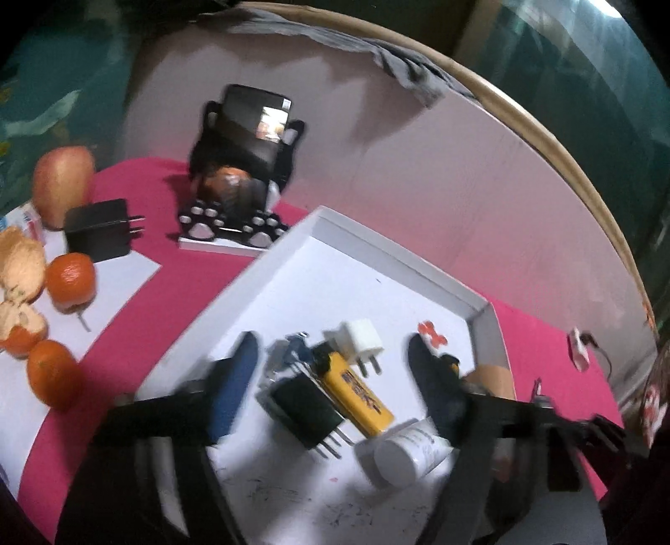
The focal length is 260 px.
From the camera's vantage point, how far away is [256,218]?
0.724 ft

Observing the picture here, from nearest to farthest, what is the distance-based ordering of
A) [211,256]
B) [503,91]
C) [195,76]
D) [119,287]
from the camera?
[119,287] → [211,256] → [195,76] → [503,91]

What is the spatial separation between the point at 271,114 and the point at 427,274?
255 mm

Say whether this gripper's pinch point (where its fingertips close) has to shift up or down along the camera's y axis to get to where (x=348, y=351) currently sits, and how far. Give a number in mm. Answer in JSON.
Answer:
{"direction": "down", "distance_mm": 21}

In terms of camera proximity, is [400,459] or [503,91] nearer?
[400,459]

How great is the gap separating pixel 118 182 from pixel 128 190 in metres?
0.033

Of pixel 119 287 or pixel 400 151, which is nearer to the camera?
pixel 119 287

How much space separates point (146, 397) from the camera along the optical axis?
0.088m

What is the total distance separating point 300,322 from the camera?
0.680 ft

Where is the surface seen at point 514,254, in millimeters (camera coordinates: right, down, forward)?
(308, -33, 351)

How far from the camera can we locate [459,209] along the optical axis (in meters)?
0.328

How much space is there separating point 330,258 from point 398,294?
89 millimetres

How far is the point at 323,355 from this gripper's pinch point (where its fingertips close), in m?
0.049

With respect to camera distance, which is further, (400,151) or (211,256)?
(400,151)

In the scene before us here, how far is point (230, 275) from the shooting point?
21.5 centimetres

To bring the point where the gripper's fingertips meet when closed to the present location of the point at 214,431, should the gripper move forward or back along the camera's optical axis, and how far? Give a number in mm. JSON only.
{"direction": "back", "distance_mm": 70}

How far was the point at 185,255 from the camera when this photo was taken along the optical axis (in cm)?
20.9

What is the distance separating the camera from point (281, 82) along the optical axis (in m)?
0.255

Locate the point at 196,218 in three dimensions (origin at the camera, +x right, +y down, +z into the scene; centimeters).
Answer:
(-11.7, -4.9, 19.9)

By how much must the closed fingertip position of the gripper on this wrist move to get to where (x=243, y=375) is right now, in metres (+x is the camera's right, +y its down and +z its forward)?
(-0.033, 0.004, -0.041)

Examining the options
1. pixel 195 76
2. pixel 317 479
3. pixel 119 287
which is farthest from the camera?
pixel 195 76

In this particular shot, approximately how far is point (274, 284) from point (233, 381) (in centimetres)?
15.1

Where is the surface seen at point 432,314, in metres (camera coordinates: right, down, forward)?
(0.121, 0.047, 0.288)

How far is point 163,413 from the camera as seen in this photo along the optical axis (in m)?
0.057

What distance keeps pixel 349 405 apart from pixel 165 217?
0.252 metres

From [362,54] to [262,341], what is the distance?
1.086ft

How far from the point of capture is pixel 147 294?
0.163m
